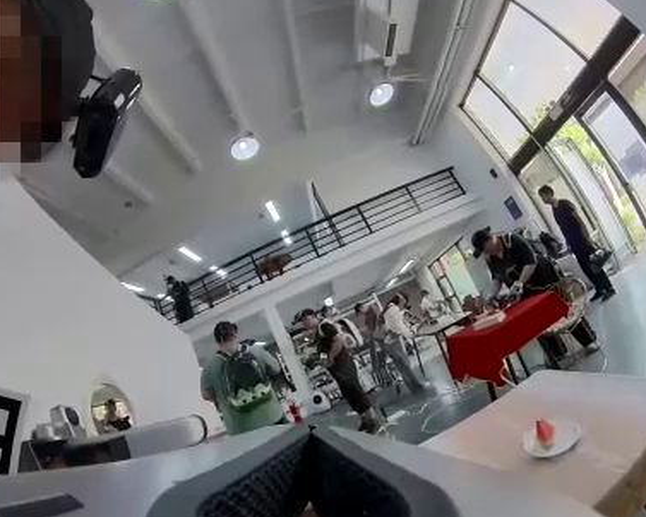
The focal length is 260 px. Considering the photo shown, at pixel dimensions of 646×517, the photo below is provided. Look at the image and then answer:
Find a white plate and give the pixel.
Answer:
(554,445)

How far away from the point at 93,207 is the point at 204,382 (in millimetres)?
6202

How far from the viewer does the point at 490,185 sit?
4.886 meters

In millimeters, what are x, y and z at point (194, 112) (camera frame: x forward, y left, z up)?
(4864, 2600, 3125)

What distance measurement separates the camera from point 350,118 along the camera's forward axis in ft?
20.674

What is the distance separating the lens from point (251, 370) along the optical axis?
5.779 feet

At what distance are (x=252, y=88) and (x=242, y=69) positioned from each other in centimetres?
46.2

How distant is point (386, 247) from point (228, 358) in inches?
162.25

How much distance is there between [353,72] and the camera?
5106 millimetres

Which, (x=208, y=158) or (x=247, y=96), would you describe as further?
(x=208, y=158)

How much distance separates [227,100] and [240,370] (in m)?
5.177

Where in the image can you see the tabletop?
(607, 421)

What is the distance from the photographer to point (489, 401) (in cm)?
189.9

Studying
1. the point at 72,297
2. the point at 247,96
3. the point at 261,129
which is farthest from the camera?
the point at 261,129

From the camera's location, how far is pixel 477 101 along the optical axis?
15.213 feet

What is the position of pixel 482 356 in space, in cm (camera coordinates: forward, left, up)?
(157.7, -112.4, -65.2)

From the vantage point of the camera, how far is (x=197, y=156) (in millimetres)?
5757

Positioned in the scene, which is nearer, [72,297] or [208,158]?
[72,297]

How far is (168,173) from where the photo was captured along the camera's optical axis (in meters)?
5.697
